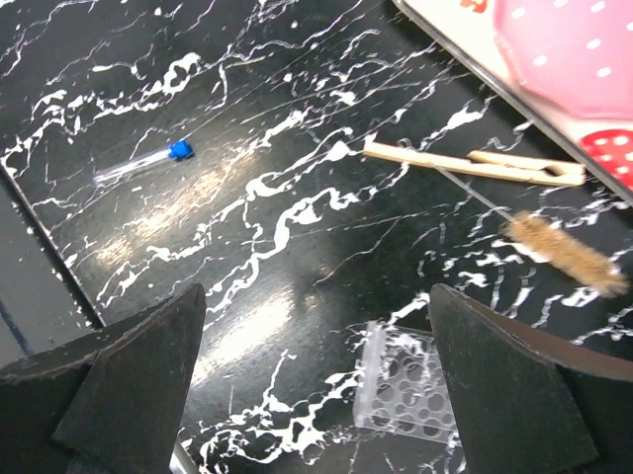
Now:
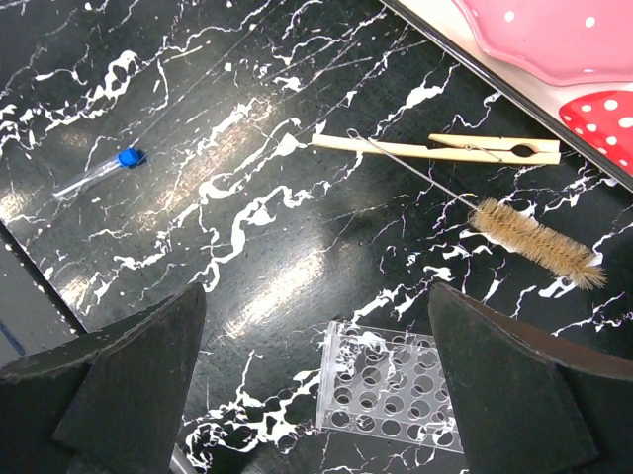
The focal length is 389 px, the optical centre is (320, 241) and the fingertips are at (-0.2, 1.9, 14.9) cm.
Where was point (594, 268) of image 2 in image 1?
[617, 276]
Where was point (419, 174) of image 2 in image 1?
[460, 185]
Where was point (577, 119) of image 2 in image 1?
[594, 150]
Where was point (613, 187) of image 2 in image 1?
[626, 209]
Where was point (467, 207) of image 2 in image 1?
[501, 218]
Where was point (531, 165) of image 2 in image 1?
[557, 185]
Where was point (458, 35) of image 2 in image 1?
[496, 72]
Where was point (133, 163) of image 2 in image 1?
[181, 156]
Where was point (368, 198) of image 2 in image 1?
[410, 206]
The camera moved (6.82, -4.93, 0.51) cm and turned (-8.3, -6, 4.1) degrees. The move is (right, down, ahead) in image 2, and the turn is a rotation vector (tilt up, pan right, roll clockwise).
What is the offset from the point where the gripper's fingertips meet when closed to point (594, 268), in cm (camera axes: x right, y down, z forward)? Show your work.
In image 1: (617, 276)
Lens distortion: small
With the camera's turn undone = (617, 276) rotated by (8.3, 6, -4.1) degrees = (688, 195)
Disparity in x = 688 - 594 = 94 px
Pixels from centre = 688 - 320 = 368 px
Depth = (focal length * move right - pixels from centre * move ahead) / disparity = (389 * 6.82 - 368 * 0.51) / 94 = (2652.98 - 187.68) / 94 = 2465.3 / 94 = 26.2 cm
Right of the camera ≈ 18.8 cm
Down from the camera ≈ 1.8 cm
Offset = (right, down, depth) - fingertips = (18.8, 1.8, 26.2) - (-0.2, 1.9, 14.9) = (19.0, -0.1, 11.3) cm
Is that point where the fingertips would close? no
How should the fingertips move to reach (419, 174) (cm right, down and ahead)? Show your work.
In image 1: (460, 185)
Lens distortion: small
With the camera's turn undone = (460, 185) rotated by (8.3, 6, -4.1) degrees = (507, 109)
Disparity in x = 507 - 419 = 88 px
Pixels from centre = 507 - 320 = 187 px
Depth = (focal length * move right - pixels from centre * move ahead) / disparity = (389 * 6.82 - 187 * 0.51) / 88 = (2652.98 - 95.37) / 88 = 2557.61 / 88 = 29.1 cm
Right of the camera = (x - centre x) * depth / focal length = (419 - 320) * 29.1 / 389 = 7.4 cm
Down from the camera = (y - centre y) * depth / focal length = (174 - 241) * 29.1 / 389 = -5.0 cm
Offset = (right, down, depth) - fingertips = (7.4, -5.0, 29.1) - (-0.2, 1.9, 14.9) = (7.6, -6.9, 14.2) cm
Is that point where the fingertips would close? no
